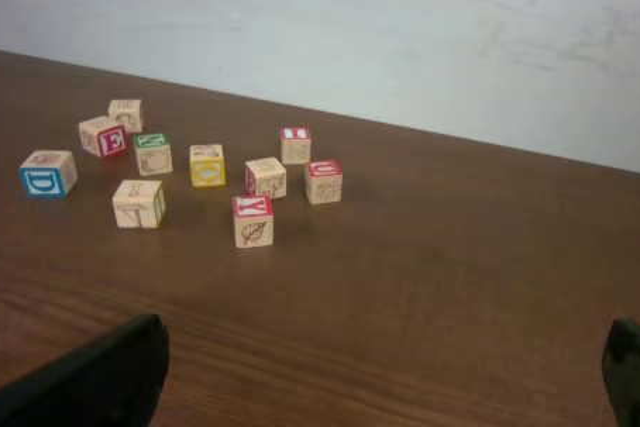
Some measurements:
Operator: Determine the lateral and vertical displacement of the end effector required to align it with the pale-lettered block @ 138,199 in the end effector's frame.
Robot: left 19.8 centimetres, down 10.1 centimetres
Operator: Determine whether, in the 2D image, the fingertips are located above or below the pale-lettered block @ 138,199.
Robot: below
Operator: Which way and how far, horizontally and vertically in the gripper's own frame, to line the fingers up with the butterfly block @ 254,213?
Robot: left 10.6 centimetres, down 11.3 centimetres
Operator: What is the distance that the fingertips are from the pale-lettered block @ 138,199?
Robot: 33.4 centimetres
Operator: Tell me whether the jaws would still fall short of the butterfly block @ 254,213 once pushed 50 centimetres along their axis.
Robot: no
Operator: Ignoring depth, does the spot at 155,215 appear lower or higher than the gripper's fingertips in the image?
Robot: higher
